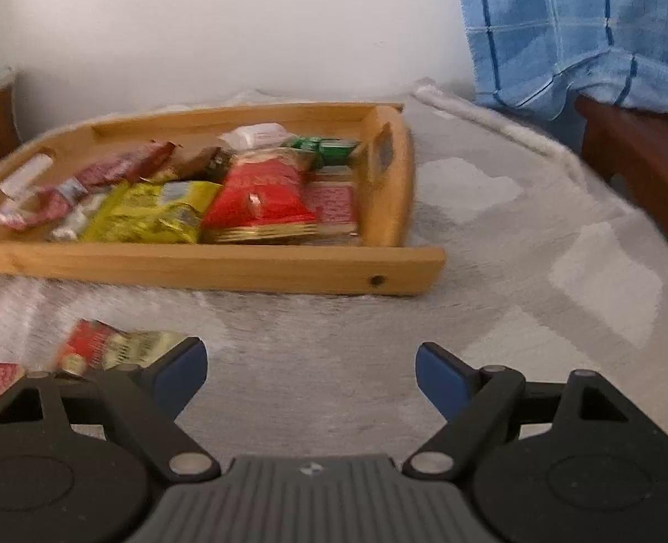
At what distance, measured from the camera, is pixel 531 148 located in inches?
14.73

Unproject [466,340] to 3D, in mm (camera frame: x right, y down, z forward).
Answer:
(62, 33, 187)

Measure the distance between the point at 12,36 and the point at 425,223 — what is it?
2.745 ft

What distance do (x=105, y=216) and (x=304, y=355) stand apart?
0.161 metres

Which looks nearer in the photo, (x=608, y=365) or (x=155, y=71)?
(x=608, y=365)

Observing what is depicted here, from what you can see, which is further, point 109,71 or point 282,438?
point 109,71

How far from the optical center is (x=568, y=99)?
1.501 feet

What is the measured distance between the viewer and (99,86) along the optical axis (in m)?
0.604

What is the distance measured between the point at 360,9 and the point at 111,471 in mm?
646

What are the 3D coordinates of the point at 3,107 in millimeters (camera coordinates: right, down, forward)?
(-603, -289, 530)

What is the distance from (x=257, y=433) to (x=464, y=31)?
2.041 ft

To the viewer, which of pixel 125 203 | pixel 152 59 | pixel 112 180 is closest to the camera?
pixel 125 203

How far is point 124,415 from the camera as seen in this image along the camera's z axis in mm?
68

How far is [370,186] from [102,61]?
24.38 inches

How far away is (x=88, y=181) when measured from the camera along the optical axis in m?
0.280

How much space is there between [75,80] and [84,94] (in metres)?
0.034

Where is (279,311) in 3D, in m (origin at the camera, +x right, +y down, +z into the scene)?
(-0.027, 0.020, 0.202)

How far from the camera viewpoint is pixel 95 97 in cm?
61.7

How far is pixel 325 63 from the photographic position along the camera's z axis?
0.591 m

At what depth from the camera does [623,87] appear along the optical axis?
382mm

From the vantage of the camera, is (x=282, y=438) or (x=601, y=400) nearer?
(x=601, y=400)

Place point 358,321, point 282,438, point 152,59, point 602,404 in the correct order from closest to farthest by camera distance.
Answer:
point 602,404 < point 282,438 < point 358,321 < point 152,59

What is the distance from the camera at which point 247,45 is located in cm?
57.4
